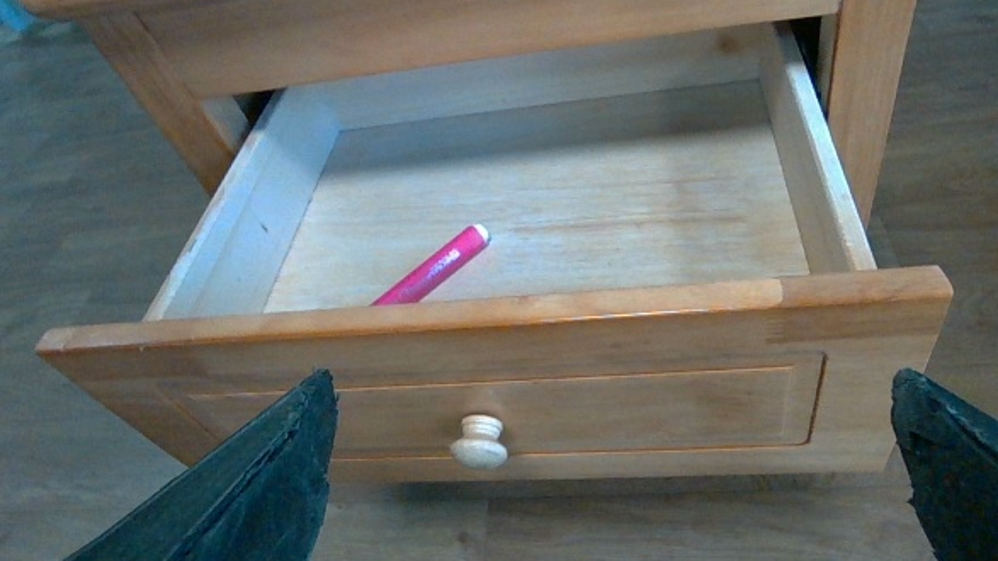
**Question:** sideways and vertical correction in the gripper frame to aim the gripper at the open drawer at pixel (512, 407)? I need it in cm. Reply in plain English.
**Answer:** To center the open drawer at pixel (512, 407) on the tool axis, the gripper moves 2.3 centimeters to the left and 14.4 centimeters down.

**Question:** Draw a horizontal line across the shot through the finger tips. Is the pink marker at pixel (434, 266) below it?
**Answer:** No.

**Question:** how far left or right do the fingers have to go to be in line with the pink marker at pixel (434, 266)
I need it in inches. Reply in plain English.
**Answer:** For the fingers to line up with the pink marker at pixel (434, 266), the hand should shift 3.0 inches to the left.

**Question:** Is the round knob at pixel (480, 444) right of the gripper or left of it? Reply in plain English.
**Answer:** Horizontally, the round knob at pixel (480, 444) is offset from the gripper to the left.

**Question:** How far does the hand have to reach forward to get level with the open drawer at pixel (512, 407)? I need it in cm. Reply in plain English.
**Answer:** Measured along the approach axis, the fingertips are short of the open drawer at pixel (512, 407) by 14.4 centimeters.

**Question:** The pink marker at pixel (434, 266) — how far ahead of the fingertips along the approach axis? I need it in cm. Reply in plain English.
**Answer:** The remaining forward travel before the fingers are even with the pink marker at pixel (434, 266) is 27.3 centimeters.

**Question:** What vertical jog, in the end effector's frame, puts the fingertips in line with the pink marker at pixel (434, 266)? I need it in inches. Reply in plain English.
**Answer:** The up/down move of the end effector in its own frame that lines it up with the pink marker at pixel (434, 266) is 6.0 inches down.

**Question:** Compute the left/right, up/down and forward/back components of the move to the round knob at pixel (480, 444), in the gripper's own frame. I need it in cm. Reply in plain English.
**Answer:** Using the gripper's own axes, the move from the fingertips to the round knob at pixel (480, 444) is 3.7 centimeters to the left, 15.3 centimeters down and 13.0 centimeters forward.

